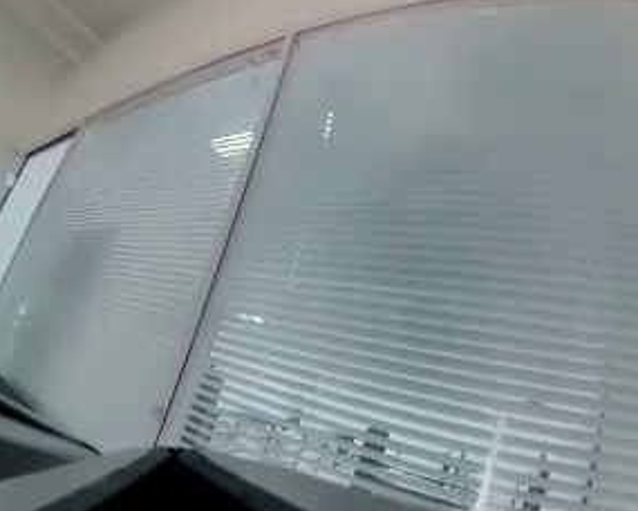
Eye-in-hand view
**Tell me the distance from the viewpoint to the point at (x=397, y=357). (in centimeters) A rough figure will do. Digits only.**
52

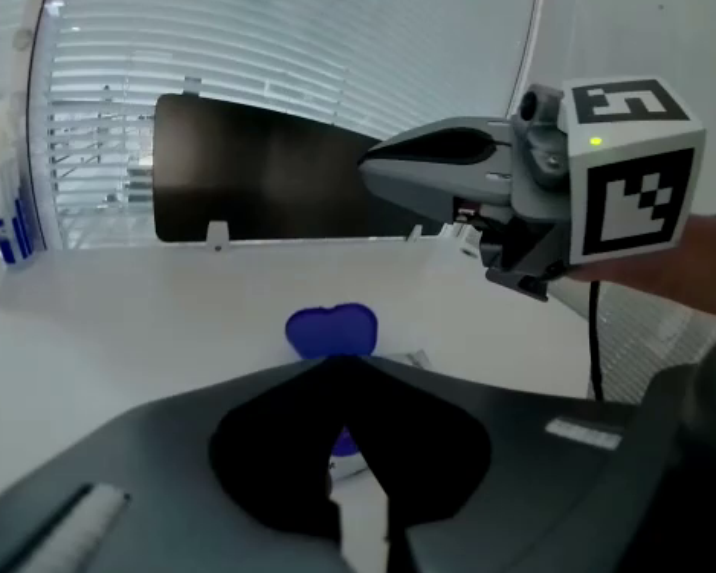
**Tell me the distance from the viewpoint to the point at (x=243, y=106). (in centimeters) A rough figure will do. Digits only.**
24

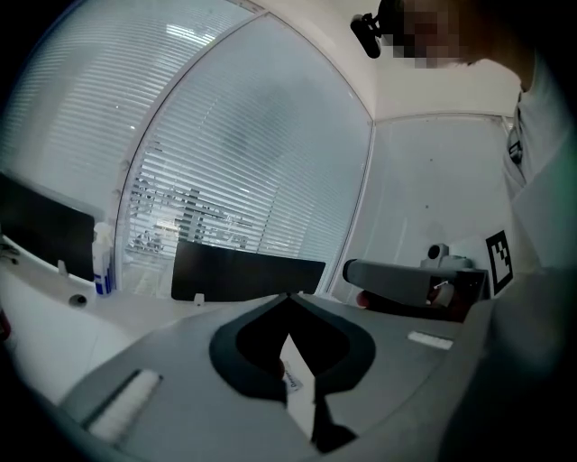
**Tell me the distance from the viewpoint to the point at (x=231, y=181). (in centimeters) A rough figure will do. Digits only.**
45

